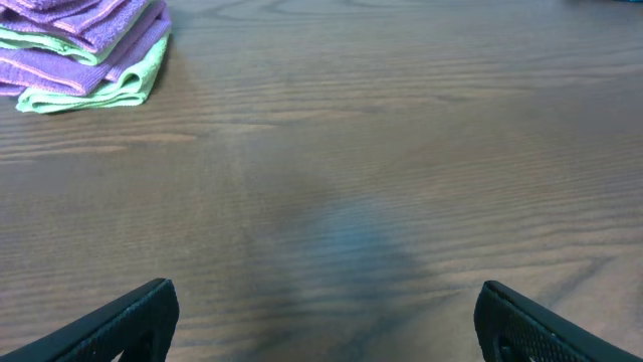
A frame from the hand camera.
Robot self-check: advance 0.4 m in gripper direction; still short of the purple cloth at (36, 68)? Answer yes or no. No.
What's the horizontal offset of the purple cloth at (36, 68) from the tool tip in this view? Left: 0.260 m.
In the wrist cam view, is the purple cloth at (36, 68) up or down from where the gripper points, and by how much? Up: 0.035 m.
